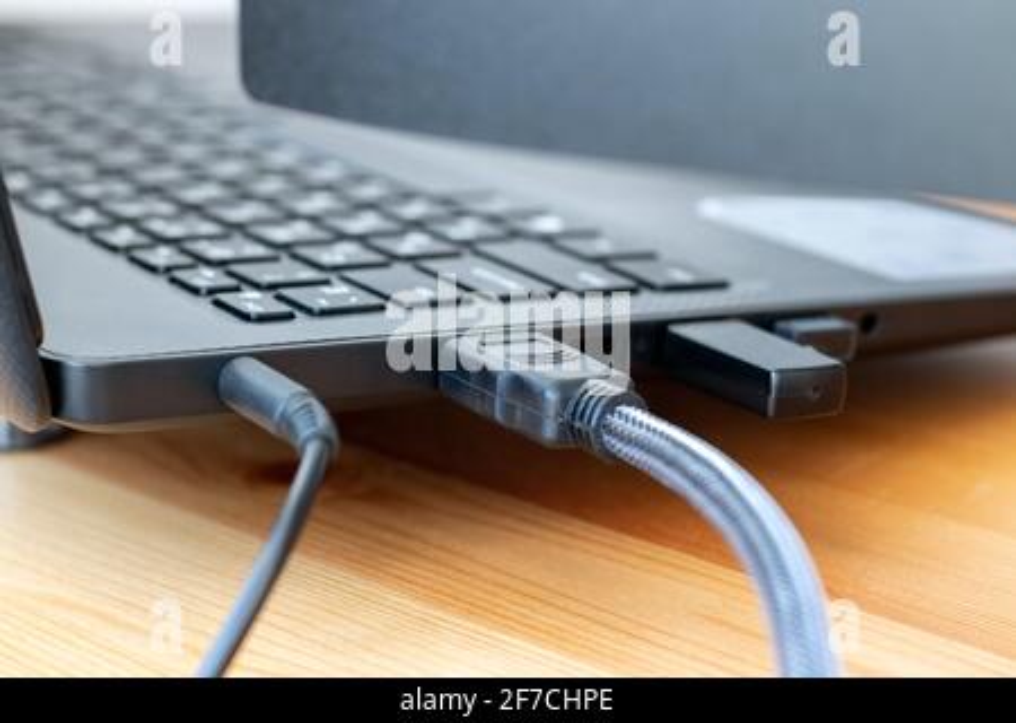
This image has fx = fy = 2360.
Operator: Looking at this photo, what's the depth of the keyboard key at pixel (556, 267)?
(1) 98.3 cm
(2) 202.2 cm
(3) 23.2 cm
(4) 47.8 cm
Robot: (4)
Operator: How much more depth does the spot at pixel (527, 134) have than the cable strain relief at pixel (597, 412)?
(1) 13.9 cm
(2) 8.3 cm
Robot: (2)
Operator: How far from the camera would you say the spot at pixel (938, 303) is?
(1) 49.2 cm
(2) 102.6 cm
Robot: (1)
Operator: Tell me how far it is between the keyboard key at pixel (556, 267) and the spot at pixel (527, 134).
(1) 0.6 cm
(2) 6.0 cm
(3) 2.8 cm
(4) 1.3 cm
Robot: (3)
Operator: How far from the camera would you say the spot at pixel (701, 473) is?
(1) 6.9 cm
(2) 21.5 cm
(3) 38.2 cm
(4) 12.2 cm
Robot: (3)
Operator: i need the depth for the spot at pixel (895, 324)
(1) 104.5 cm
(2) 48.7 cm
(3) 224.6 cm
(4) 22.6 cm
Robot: (2)
